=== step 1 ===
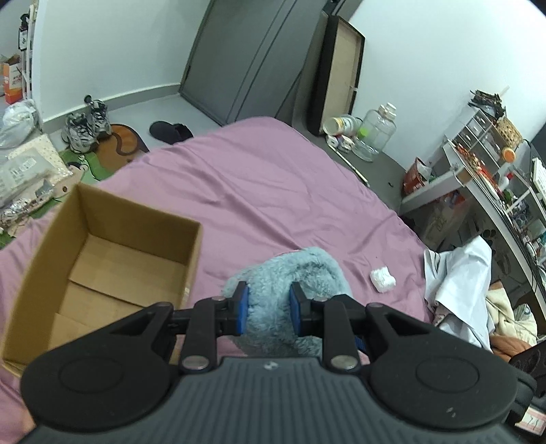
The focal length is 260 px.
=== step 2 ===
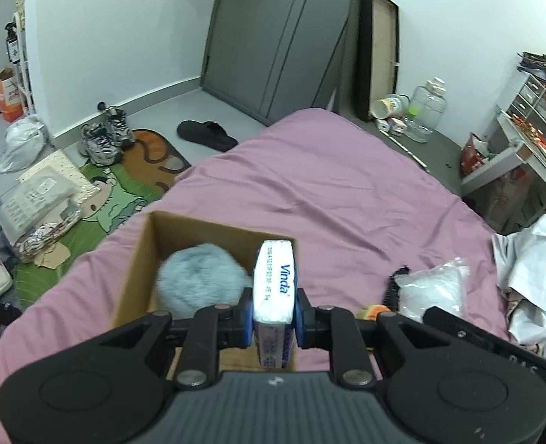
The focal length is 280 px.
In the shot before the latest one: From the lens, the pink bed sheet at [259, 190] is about 44.5 centimeters away.
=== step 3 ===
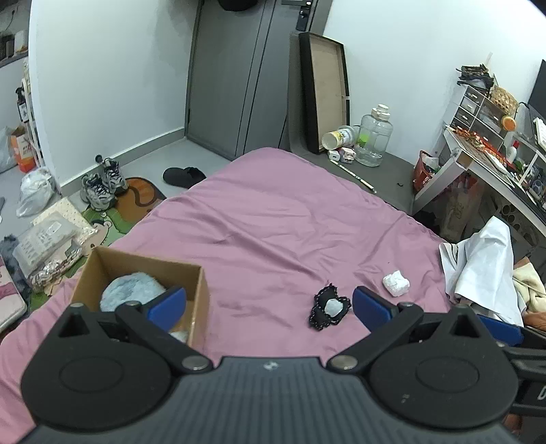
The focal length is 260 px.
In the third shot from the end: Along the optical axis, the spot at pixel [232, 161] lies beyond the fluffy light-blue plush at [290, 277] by 31.4 centimeters.
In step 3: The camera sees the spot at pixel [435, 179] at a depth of 60.5 centimeters.
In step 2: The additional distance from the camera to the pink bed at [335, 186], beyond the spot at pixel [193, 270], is 22.6 centimeters.
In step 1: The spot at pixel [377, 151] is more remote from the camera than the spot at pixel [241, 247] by 45.8 centimeters.
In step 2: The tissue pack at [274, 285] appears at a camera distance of 12.8 centimeters.
